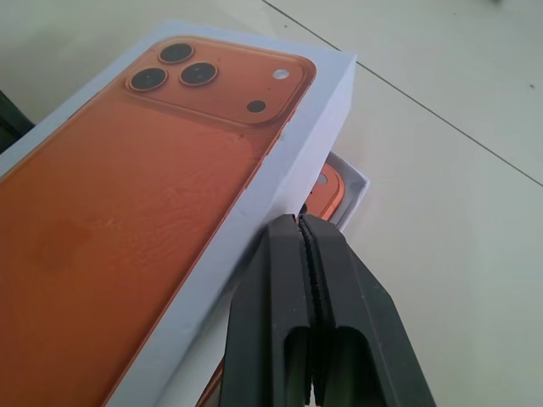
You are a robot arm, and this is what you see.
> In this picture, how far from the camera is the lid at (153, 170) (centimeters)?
10.0 centimeters
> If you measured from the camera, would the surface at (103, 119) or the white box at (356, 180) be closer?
The surface at (103, 119)
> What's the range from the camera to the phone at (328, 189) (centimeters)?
16.8 centimeters
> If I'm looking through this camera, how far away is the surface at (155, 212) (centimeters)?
9.1 centimeters
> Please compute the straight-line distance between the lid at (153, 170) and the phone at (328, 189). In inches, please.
3.7 inches
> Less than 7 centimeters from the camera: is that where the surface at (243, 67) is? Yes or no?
No
